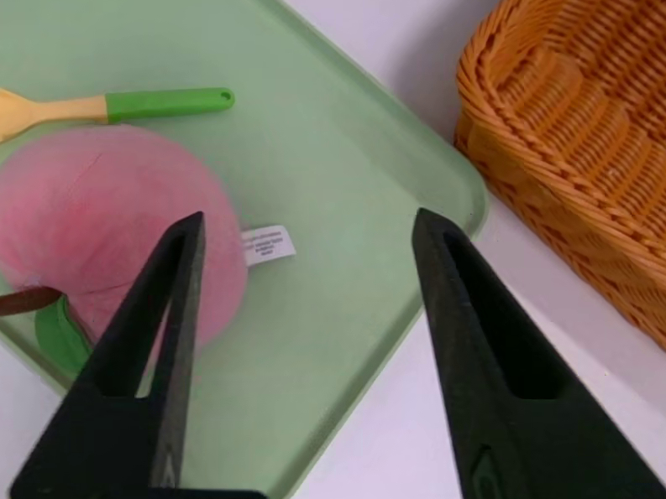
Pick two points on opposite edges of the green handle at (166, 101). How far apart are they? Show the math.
Actual span ≈ 7.6 cm
Edges: (107, 108), (233, 95)
Span in pixels = √((233 − 107)² + (108 − 95)²) = 127 px
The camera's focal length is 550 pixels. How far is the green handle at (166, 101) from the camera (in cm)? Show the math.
Depth = focal length × actual span / span in pixels = 550 × 7.6 / 127 = 32.9 cm
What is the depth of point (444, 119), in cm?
37.6
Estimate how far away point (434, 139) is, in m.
0.358
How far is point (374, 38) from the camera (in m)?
0.382
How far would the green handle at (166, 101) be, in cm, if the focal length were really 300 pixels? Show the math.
Depth = focal length × actual span / span in pixels = 300 × 7.6 / 127 = 18.0 cm
